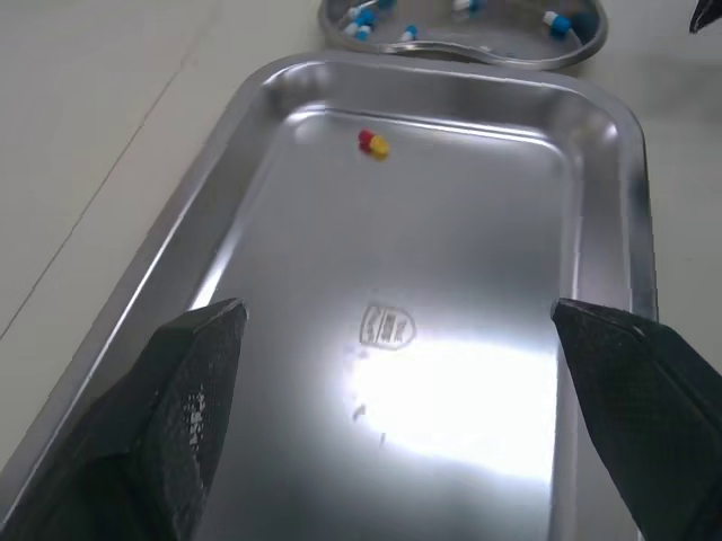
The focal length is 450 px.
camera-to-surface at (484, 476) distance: 163 mm
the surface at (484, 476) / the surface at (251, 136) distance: 199 mm
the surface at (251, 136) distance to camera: 241 mm
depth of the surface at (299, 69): 262 mm
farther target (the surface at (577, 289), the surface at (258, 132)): The surface at (258, 132)
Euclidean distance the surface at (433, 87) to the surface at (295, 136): 85 mm
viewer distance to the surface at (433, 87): 251 mm
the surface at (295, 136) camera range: 262 mm
